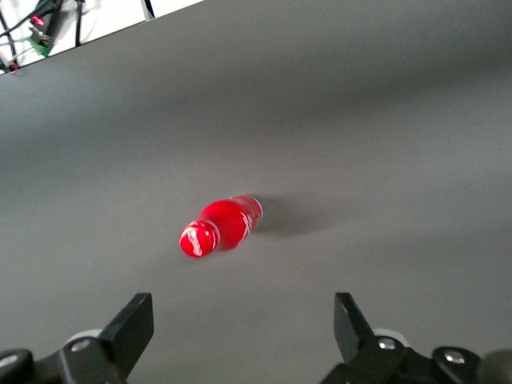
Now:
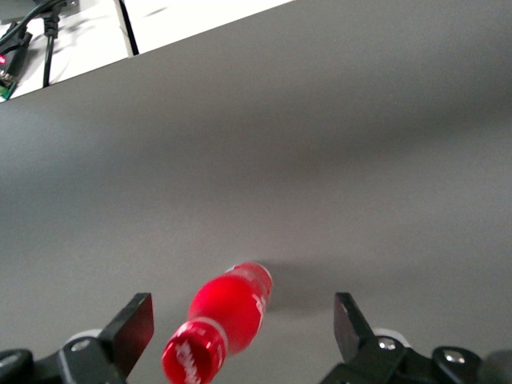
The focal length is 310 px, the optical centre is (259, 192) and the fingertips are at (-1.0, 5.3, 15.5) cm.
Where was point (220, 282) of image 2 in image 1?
[218, 203]
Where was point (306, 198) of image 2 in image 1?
[292, 146]
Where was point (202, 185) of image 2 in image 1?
[209, 133]
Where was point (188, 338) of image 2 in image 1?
[195, 228]
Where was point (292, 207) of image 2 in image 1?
[280, 153]
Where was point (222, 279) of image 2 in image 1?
[220, 201]
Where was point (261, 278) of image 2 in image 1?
[251, 205]
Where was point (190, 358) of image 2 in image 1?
[196, 239]
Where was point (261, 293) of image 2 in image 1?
[248, 213]
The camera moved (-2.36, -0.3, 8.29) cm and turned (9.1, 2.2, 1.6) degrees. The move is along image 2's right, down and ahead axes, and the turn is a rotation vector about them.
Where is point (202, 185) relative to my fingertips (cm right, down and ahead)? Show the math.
Match in image 1: (209, 133)
Lens distortion: small
With the camera's turn undone = (209, 133) rotated by (-9.1, -2.2, -1.6) degrees = (197, 184)
Shift in x = 197 - 202 = -5 px, too small to triangulate
Estimated depth ≈ 33.5 cm
Right of the camera = (x - centre x) · depth / focal length = (202 - 259) · 33.5 / 310 = -6.2 cm
Down from the camera = (y - centre y) · depth / focal length = (185 - 192) · 33.5 / 310 = -0.8 cm
Offset = (right, down, depth) - fingertips = (-6.2, -0.8, 33.5) - (-1.0, 5.3, 15.5) = (-5.2, -6.1, 18.0) cm
Is that point where the fingertips would close? no
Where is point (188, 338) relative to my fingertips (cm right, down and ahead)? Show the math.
Match in image 1: (195, 228)
Lens distortion: small
With the camera's turn undone = (195, 228) rotated by (-9.1, -2.2, -1.6) degrees = (182, 282)
Shift in y = 282 - 338 = -56 px
Pixels from centre = 282 - 192 = 90 px
Depth = (focal length · move down - pixels from centre · move ahead) / shift = (310 · (-0.3) - 90 · 8.29) / (-56) = (-93 - 746.1) / (-56) = -839.1 / (-56) = 15.0 cm
Right of the camera = (x - centre x) · depth / focal length = (188 - 259) · 15.0 / 310 = -3.4 cm
Down from the camera = (y - centre y) · depth / focal length = (338 - 192) · 15.0 / 310 = 7.1 cm
Offset = (right, down, depth) - fingertips = (-3.4, 7.1, 15.0) - (-1.0, 5.3, 15.5) = (-2.4, 1.8, -0.5) cm
Is that point where the fingertips would close? maybe
